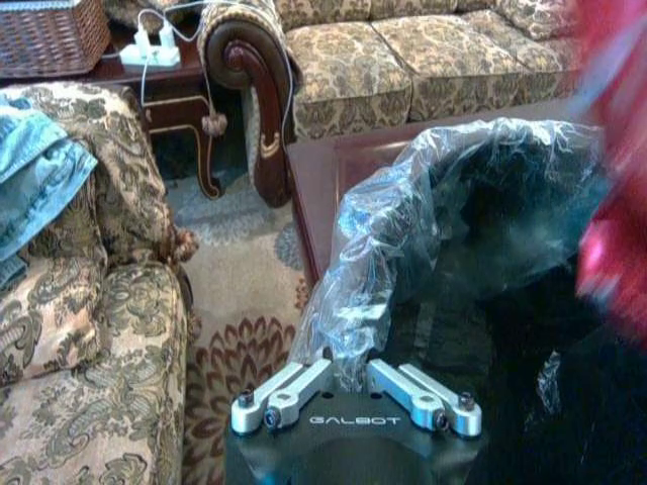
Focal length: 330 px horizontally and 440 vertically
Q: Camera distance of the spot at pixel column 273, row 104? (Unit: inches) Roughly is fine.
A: 54 inches
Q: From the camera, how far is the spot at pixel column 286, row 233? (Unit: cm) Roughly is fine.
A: 156 centimeters
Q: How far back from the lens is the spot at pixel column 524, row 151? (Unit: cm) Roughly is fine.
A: 22 centimeters
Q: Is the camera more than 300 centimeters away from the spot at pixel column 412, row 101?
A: No
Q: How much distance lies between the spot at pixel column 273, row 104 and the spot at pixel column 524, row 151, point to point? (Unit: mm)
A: 1273 millimeters
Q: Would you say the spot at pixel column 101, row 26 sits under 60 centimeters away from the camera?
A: No
